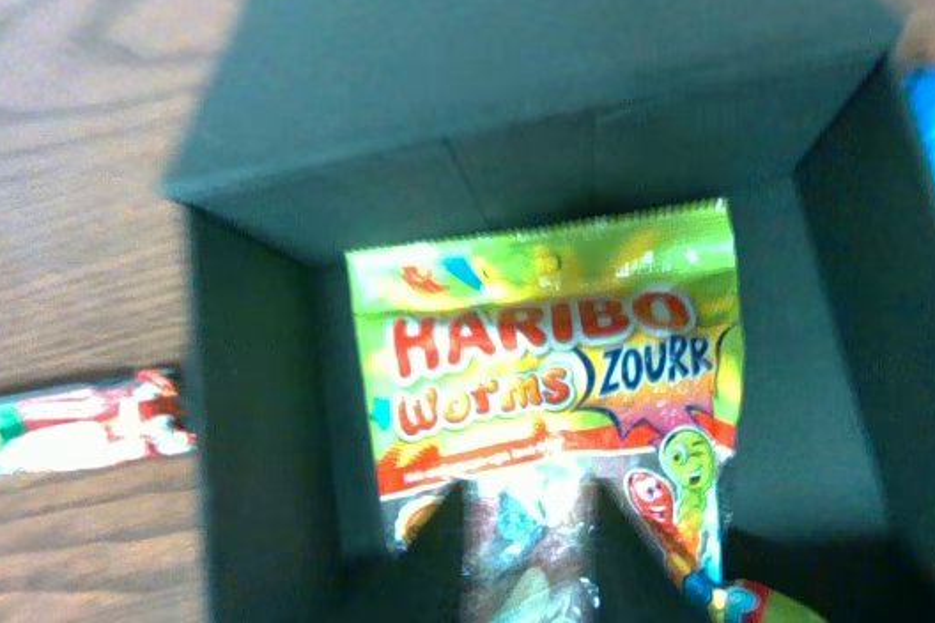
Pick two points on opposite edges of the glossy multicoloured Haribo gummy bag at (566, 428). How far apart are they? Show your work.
Physical size ≈ 11.8 cm
Edge pixels: (375, 455), (739, 405)
Size in the image = √((739 − 375)² + (455 − 405)²) = 367 px
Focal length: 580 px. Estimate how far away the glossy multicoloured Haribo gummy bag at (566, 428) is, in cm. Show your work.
Depth = focal length × physical size / size in the image = 580 × 11.8 / 367 = 18.6 cm
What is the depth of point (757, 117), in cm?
15.8
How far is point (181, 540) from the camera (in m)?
0.21
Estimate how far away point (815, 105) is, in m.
0.16
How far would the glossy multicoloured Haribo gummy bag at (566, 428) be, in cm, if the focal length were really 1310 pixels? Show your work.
Depth = focal length × physical size / size in the image = 1310 × 11.8 / 367 = 42.1 cm
